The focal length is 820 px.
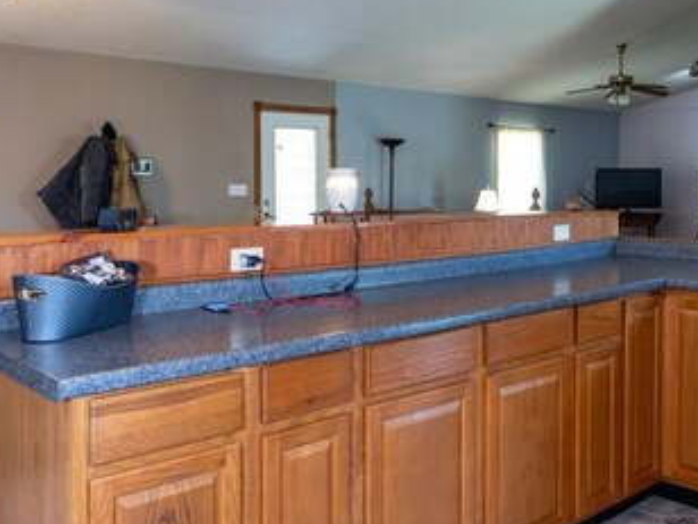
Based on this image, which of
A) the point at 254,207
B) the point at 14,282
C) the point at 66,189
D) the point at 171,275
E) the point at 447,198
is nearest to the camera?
the point at 14,282

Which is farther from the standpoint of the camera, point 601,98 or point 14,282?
point 601,98

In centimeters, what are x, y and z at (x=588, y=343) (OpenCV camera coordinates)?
(78, 26, 258)

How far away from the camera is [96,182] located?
654 cm

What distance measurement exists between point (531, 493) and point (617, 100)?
20.6ft

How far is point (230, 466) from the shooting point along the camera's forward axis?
1.76 meters

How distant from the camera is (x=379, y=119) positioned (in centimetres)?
856

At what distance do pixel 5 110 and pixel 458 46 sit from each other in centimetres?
375

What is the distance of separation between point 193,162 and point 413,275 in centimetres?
486

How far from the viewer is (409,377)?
2.09 metres

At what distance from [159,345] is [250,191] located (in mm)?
5955

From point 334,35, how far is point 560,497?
4.94 meters

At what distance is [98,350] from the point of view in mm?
1757

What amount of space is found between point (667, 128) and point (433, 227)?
9.04 meters

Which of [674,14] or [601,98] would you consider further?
[601,98]

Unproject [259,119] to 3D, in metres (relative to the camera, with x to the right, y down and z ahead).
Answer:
(-0.81, -1.32, 7.67)

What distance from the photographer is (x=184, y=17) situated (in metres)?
6.06

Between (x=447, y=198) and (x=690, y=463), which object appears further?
(x=447, y=198)

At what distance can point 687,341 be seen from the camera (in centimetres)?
283

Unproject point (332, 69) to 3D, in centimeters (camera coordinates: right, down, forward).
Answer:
(-14, -180, 769)

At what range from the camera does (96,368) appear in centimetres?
158

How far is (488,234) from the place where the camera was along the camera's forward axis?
310 cm

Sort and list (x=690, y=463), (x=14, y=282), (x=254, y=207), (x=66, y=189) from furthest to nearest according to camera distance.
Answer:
(x=254, y=207) → (x=66, y=189) → (x=690, y=463) → (x=14, y=282)
